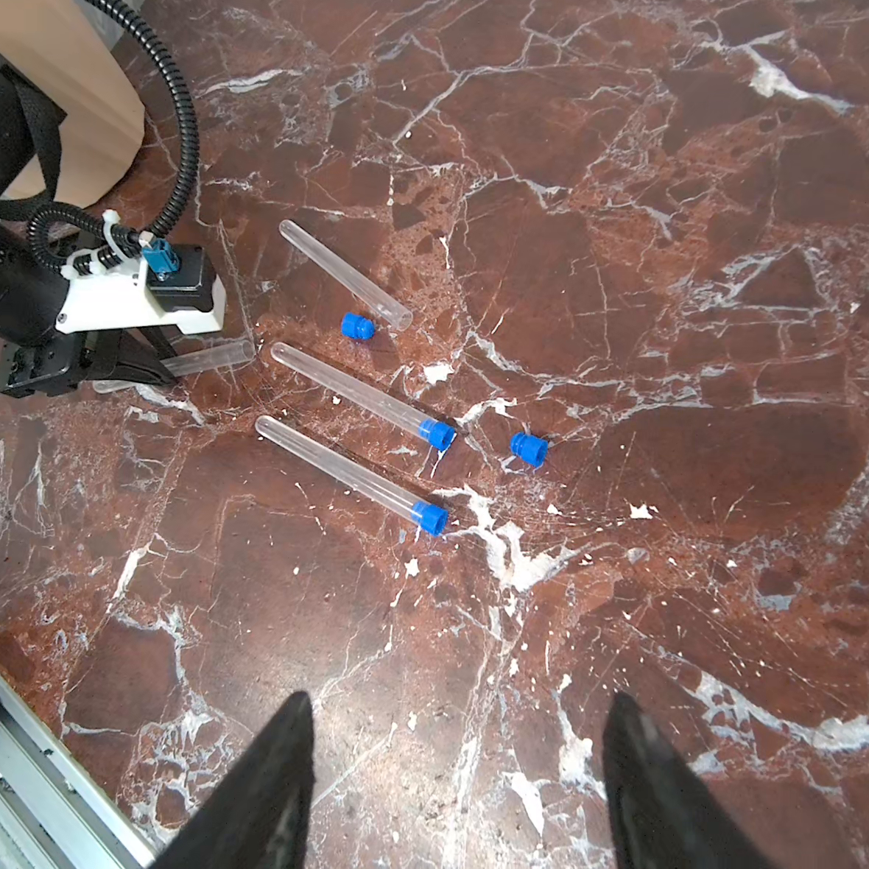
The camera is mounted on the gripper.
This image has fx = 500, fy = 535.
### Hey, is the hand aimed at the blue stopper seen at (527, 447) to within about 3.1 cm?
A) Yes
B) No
B

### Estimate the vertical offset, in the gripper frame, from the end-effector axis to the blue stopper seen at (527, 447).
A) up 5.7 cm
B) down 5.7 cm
B

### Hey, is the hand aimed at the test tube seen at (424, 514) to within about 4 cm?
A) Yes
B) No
B

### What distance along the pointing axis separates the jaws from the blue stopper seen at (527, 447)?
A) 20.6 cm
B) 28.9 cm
A

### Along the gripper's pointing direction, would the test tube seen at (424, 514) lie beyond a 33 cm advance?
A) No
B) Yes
A

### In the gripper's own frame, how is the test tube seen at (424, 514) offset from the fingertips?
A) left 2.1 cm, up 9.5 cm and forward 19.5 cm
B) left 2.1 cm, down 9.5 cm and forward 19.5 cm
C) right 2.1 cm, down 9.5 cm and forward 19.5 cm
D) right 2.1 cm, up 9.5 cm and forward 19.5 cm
B

